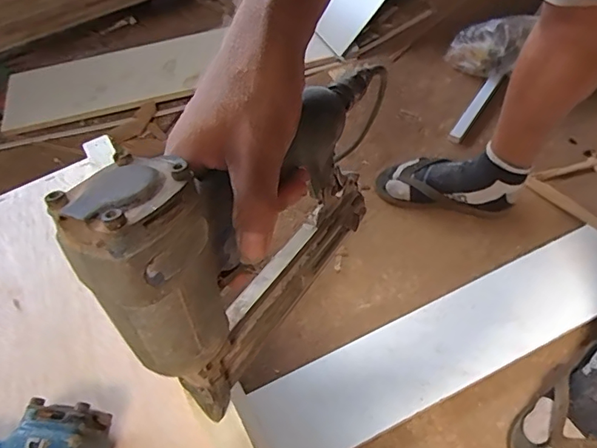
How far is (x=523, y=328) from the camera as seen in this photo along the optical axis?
0.699 metres

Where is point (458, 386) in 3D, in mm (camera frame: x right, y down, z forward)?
(223, 227, 667)

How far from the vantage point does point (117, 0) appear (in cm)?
128.6

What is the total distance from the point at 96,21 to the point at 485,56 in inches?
39.24

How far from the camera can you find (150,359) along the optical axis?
230 mm

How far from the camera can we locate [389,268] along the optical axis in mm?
804

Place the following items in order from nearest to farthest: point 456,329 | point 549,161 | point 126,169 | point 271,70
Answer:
point 126,169 < point 271,70 < point 456,329 < point 549,161

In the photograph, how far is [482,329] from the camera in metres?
0.704

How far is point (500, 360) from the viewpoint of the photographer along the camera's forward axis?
68.0 cm

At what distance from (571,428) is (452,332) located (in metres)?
0.182

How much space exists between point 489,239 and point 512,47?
0.407 m

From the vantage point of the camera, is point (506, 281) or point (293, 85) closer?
point (293, 85)

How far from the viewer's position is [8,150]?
43.51 inches

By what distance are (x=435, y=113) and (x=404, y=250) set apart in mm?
343

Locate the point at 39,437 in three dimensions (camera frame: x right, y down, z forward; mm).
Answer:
(-150, 124, 278)

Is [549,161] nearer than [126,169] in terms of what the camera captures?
No

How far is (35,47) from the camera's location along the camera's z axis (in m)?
1.243

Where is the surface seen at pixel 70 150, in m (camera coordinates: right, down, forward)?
(-0.520, -0.166, 1.092)

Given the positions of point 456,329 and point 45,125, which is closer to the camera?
point 456,329

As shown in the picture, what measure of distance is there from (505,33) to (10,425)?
0.998 metres

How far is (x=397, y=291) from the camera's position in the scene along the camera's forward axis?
2.551 ft

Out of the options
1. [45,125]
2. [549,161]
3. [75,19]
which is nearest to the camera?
[549,161]

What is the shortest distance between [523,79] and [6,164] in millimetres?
1065
